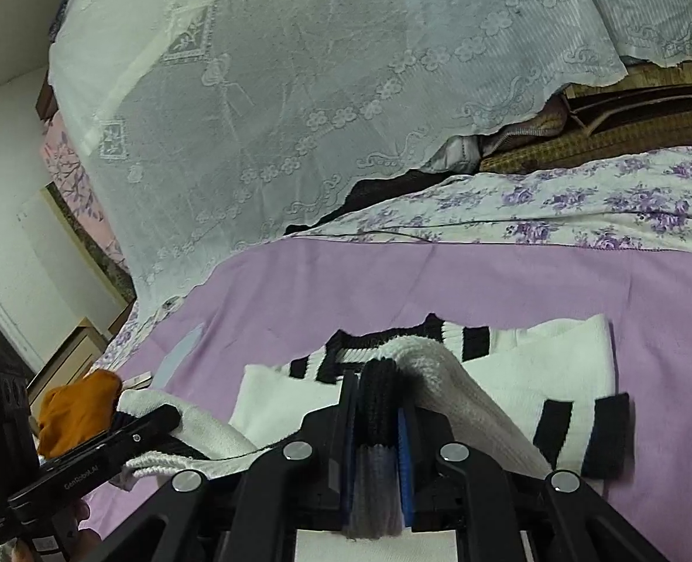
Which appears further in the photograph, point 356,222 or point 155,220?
point 155,220

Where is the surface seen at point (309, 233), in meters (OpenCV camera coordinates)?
(-0.074, -0.096, 0.730)

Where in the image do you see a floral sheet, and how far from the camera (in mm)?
(637, 204), 266 mm

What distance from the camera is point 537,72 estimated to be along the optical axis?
42.2 cm

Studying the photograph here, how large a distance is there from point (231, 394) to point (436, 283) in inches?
11.45

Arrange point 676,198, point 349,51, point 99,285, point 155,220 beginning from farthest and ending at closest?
point 99,285 > point 155,220 > point 349,51 > point 676,198

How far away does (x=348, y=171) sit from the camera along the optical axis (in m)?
0.72

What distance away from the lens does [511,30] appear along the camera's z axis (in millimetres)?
399

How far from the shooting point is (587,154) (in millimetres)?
450

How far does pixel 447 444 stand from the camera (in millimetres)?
77

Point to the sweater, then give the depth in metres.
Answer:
[550, 362], 0.233 metres

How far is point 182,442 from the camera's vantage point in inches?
8.51

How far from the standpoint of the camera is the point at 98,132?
86.2 cm

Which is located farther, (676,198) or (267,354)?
(267,354)

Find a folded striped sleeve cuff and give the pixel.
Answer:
[602, 438]

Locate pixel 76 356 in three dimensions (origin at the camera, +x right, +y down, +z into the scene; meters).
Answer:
(-1.324, 0.349, 1.370)

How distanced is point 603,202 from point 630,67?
0.926 feet

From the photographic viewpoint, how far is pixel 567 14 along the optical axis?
32.8cm

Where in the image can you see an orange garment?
(75,408)

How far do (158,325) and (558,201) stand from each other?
946 millimetres

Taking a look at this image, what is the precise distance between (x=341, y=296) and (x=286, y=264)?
20.3cm
